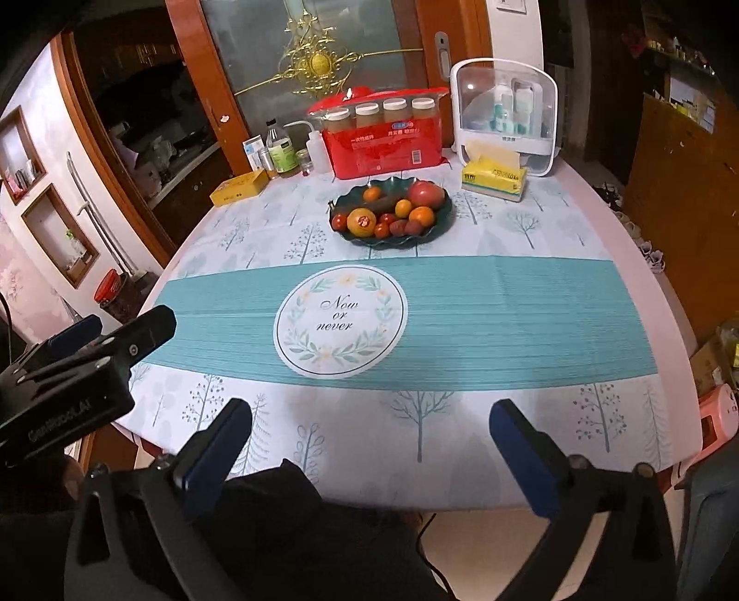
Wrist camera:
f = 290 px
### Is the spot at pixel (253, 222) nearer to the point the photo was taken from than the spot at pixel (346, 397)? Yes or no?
no

